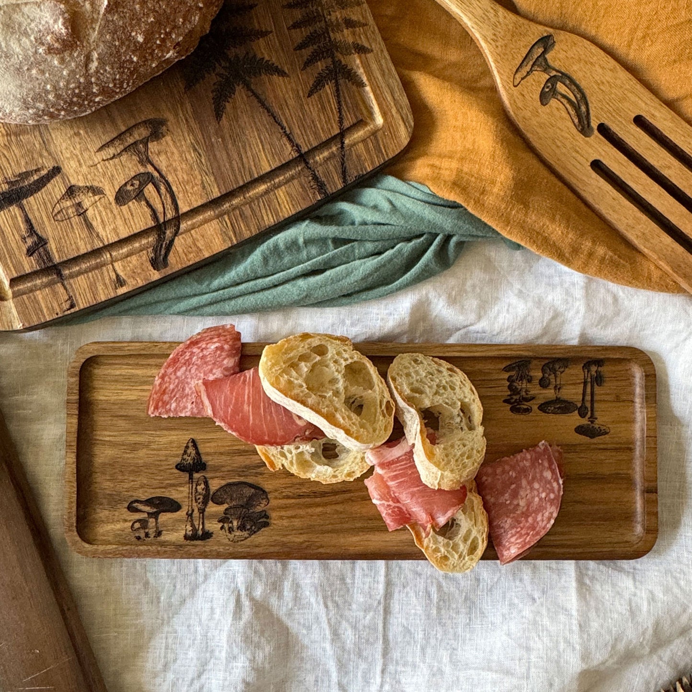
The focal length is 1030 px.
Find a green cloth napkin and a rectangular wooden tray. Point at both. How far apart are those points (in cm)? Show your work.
Green cloth napkin: at (326, 258), depth ≈ 57.2 cm
Rectangular wooden tray: at (347, 508), depth ≈ 57.6 cm
Offset in the image plane ≈ 14.1 cm
Depth offset = 57.6 − 57.2 = 0.4 cm
Straight-line distance = √(offset in the image plane² + depth offset²) = √(14.1² + 0.4²) = 14.1 cm
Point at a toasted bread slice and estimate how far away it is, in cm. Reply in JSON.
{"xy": [439, 414], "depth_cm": 56.5}
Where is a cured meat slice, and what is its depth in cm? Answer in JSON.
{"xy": [521, 498], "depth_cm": 56.6}
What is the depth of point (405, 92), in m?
0.574
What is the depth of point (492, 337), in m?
0.590
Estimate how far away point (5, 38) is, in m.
0.488
